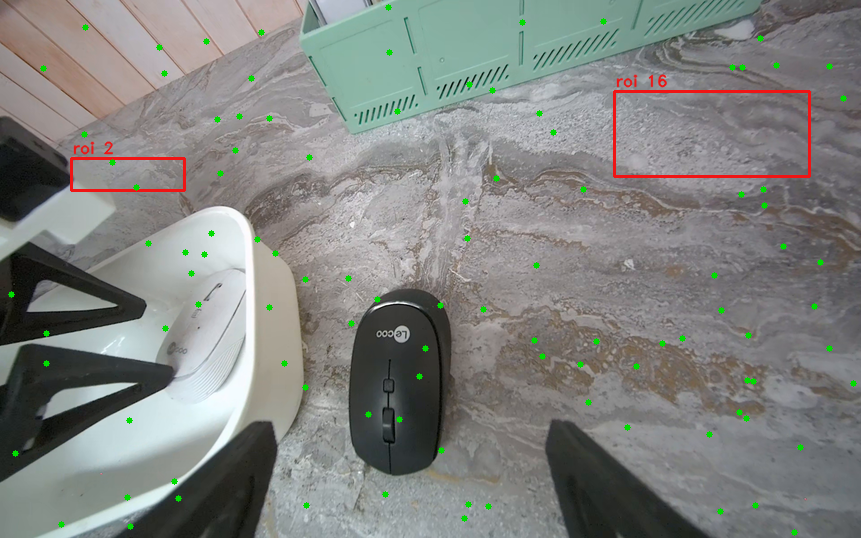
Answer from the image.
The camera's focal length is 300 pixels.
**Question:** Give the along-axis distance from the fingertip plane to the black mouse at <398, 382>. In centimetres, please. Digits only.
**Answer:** 6.1

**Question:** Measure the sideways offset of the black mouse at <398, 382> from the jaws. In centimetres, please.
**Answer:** left by 0.9

